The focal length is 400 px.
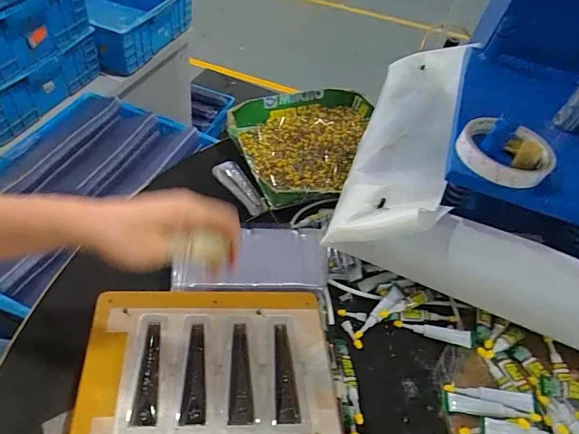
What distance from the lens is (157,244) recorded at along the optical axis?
28.5cm

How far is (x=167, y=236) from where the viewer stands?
0.288m

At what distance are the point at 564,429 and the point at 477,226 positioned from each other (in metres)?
0.207

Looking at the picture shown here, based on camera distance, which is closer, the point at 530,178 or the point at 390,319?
the point at 530,178

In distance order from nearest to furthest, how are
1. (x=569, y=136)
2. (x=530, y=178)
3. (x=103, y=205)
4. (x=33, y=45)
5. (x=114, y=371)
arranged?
(x=103, y=205) → (x=114, y=371) → (x=530, y=178) → (x=569, y=136) → (x=33, y=45)

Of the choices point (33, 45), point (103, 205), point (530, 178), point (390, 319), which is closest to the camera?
point (103, 205)

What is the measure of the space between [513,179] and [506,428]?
0.239m

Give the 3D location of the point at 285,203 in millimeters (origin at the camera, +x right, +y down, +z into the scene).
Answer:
(-8, -18, 538)

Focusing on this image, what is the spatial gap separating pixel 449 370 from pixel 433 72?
47.1 centimetres

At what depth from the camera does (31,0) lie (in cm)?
73.5

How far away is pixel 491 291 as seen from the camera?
18.49 inches

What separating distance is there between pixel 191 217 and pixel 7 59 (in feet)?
2.323

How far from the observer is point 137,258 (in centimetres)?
29.1

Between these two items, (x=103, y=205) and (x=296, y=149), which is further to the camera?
(x=296, y=149)

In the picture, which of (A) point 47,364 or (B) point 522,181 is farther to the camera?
(B) point 522,181

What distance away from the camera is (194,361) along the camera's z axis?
0.371 metres

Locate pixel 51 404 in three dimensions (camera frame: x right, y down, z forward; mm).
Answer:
(-223, 175, 350)

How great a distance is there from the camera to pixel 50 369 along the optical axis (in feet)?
1.218

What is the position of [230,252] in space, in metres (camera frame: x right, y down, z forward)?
(-0.048, 0.028, 0.316)

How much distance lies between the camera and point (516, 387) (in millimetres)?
442

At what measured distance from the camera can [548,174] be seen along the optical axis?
436 millimetres

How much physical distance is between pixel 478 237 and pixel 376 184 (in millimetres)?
122

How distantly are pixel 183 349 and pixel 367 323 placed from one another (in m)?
0.209
